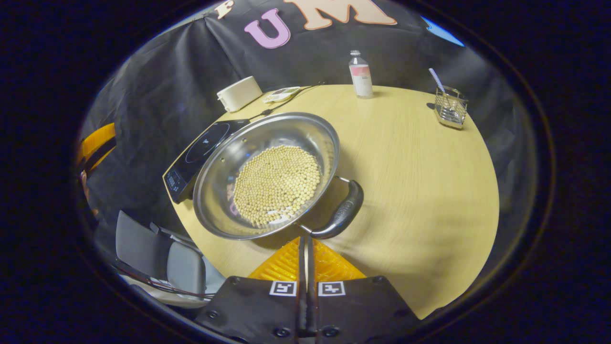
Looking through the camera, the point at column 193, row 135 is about 747 mm away.
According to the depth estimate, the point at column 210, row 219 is 207 mm from the camera.
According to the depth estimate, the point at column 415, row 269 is 129 mm from the camera.
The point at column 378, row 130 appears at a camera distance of 310 mm.
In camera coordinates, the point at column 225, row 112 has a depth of 819 mm.
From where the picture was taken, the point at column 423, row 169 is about 218 mm away.
